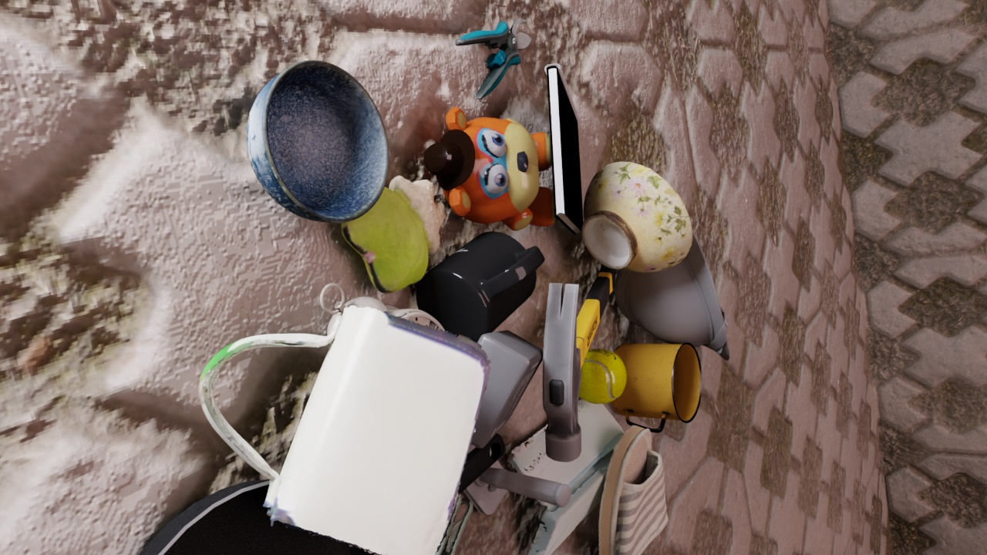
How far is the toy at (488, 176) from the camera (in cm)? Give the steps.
Edges: (423, 162), (551, 162)
Physical size: about 12.4 cm
Size in pixels = 551 - 423 = 128 px
Focal length: about 710 px
Distance = focal length * physical size / size in pixels = 710 * 12.4 / 128 = 68.8 cm
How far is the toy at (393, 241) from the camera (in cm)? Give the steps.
Edges: (366, 271), (442, 203)
Physical size: about 8.8 cm
Size in pixels = sqrt((442 - 366)^2 + (271 - 203)^2) = 102 px
Distance = focal length * physical size / size in pixels = 710 * 8.8 / 102 = 61.3 cm
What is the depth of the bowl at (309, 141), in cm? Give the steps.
Edges: (317, 61), (317, 221)
Physical size: about 11.7 cm
Size in pixels = 221 - 61 = 160 px
Distance = focal length * physical size / size in pixels = 710 * 11.7 / 160 = 51.9 cm
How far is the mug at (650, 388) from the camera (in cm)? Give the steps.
Edges: (610, 403), (699, 403)
Physical size: about 11.5 cm
Size in pixels = 699 - 610 = 89 px
Distance = focal length * physical size / size in pixels = 710 * 11.5 / 89 = 91.7 cm
